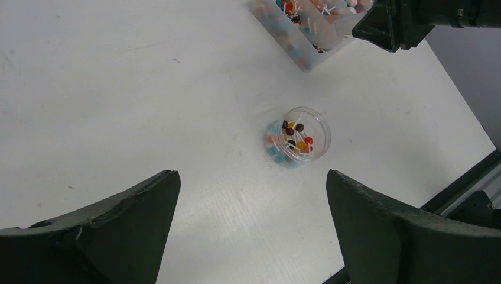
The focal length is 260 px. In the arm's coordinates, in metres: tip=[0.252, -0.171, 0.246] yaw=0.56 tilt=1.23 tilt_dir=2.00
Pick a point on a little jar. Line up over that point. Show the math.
Little jar: at (298, 134)
Going straight down, the gripper lands at: (196, 208)
Offset right in the image ≈ 0.156 m
Offset up in the image ≈ 0.124 m
Image right, in the arm's axes = (cos(yaw), sin(yaw)) = (cos(0.56), sin(0.56)) = (0.847, 0.531)
Image up, in the arm's axes = (-sin(yaw), cos(yaw)) = (-0.531, 0.847)
Move = offset right * image right + offset up * image up = 0.156 * (0.847, 0.531) + 0.124 * (-0.531, 0.847) = (0.066, 0.188) m
Goal = tip + move = (0.252, -0.171) + (0.066, 0.188) = (0.318, 0.017) m
Length of the move = sqrt(0.066^2 + 0.188^2) = 0.199 m
Lined up before moving (within 0.02 m)? 0.199 >= 0.02, so no
